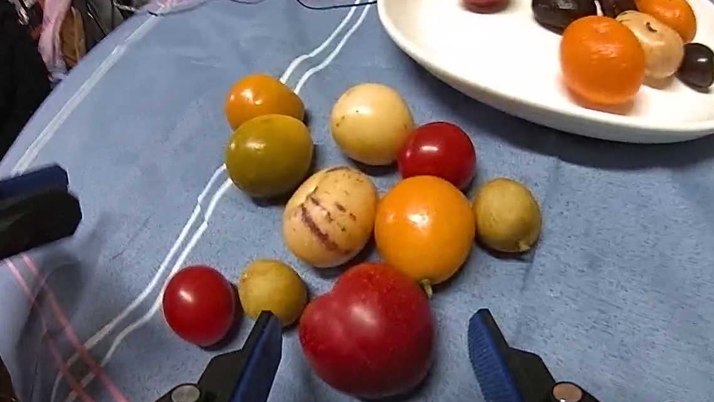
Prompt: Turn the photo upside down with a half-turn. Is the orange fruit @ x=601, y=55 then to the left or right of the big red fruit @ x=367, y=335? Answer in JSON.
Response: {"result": "left"}

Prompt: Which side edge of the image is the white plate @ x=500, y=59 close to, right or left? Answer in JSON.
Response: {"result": "right"}

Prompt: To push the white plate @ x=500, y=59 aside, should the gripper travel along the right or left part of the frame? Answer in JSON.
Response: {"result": "right"}

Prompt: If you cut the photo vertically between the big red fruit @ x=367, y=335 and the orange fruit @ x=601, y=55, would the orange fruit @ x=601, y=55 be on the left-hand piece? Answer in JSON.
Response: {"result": "no"}

